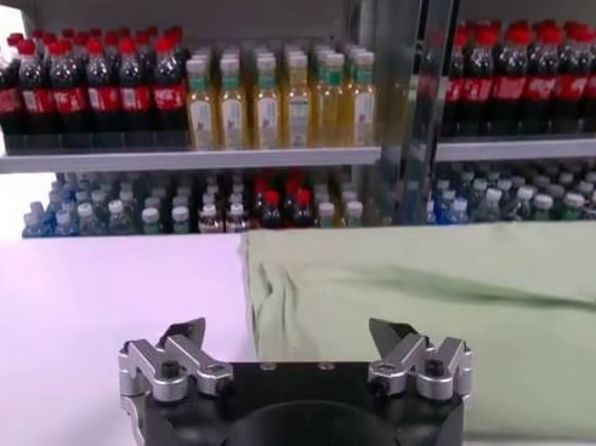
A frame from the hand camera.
the point at [194, 204] distance from the point at [503, 216] (millimetres) = 797
the point at [194, 204] camera depth (millimetres) = 1061
lens-to-point at [294, 47] distance (millimetres) = 965
depth to the point at [90, 350] (millimetres) = 264
est. distance the point at [294, 47] to the point at [90, 350] (millimetres) = 876
depth at the point at [408, 72] (millimetres) = 795
the point at [311, 136] observed depth (millimetres) = 928
